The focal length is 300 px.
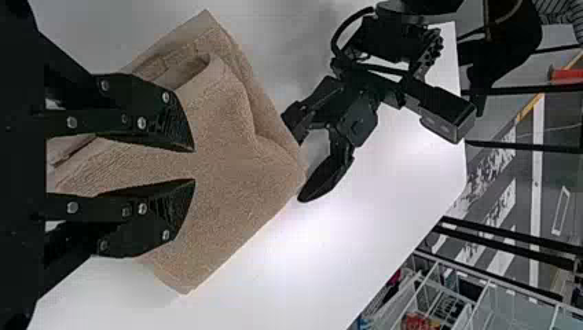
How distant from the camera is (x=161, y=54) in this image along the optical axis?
0.790 feet

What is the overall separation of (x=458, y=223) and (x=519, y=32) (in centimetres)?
116.9

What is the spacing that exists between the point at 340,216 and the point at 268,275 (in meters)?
0.144

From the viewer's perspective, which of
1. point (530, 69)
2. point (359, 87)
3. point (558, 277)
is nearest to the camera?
point (359, 87)

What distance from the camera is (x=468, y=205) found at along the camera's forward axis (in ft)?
9.721

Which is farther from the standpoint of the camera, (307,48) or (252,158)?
(307,48)

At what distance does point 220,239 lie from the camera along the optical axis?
29.6 centimetres

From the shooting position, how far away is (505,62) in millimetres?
1702

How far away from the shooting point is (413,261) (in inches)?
80.47

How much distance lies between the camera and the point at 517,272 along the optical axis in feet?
15.029

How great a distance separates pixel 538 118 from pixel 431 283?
3.888 meters

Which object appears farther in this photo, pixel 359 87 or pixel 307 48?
pixel 307 48

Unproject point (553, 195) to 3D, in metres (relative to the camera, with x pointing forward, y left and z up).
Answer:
(5.539, -4.820, -0.602)

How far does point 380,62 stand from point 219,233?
36.7 centimetres

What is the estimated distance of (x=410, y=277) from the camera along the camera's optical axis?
201.7cm

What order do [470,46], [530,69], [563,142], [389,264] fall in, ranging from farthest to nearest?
[563,142]
[530,69]
[470,46]
[389,264]

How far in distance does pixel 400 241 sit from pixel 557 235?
25.873 ft

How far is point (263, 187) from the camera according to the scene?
0.300m

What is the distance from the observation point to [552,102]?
4523 mm

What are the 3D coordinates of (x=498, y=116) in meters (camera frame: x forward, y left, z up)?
(3.239, -2.214, 0.521)

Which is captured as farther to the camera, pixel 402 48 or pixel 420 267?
pixel 420 267

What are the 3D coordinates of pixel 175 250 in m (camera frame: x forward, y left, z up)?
(0.276, 0.112, -0.081)

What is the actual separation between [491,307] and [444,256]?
1.016 m
